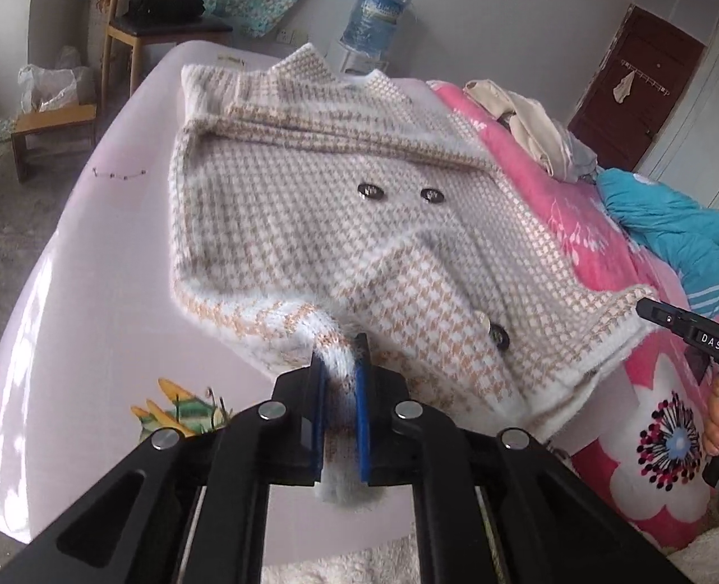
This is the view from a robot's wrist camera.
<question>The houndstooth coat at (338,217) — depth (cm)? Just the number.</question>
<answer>26.6</answer>
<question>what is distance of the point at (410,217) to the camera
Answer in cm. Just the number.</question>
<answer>29.8</answer>
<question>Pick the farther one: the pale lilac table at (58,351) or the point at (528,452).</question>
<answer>pale lilac table at (58,351)</answer>
